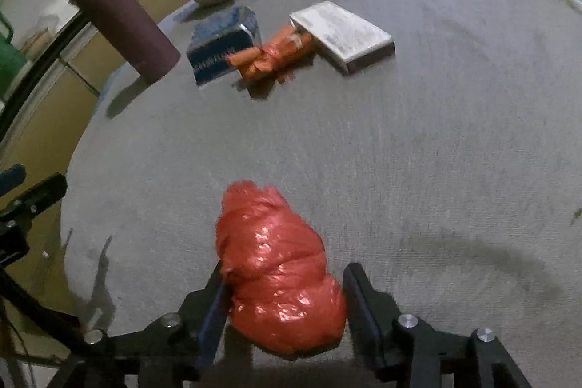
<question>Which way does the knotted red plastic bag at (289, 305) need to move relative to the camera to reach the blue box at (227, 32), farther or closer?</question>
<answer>farther</answer>
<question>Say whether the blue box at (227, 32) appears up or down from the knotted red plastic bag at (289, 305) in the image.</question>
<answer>up</answer>
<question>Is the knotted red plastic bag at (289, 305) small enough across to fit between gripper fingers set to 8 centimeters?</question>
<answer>Yes</answer>
